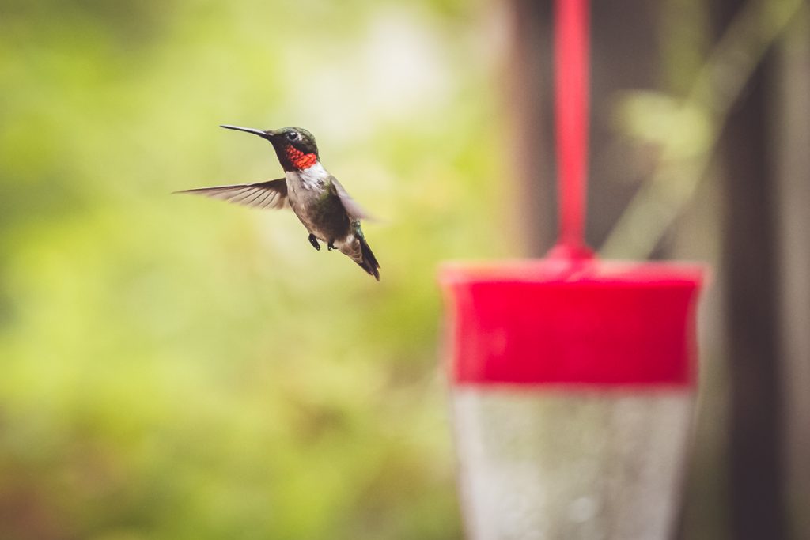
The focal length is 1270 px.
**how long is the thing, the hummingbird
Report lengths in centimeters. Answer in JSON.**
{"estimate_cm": 8.3}

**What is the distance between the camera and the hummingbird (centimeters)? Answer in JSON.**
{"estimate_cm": 50.4}

